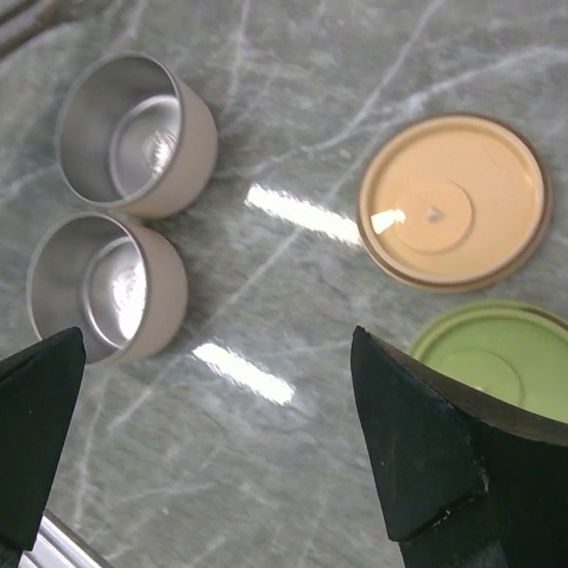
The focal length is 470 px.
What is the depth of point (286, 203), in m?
0.352
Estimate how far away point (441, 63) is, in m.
0.310
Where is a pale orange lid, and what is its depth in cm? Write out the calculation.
Pixel: (455, 204)
Edges: (454, 115), (454, 290)
Apparent size = 290 - 115 = 175 px
True size ≈ 11.0 cm
Depth = focal length × true size / apparent size = 470 × 11.0 / 175 = 29.5 cm
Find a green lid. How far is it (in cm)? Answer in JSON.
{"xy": [509, 349], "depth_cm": 27.6}
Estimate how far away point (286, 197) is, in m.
0.352
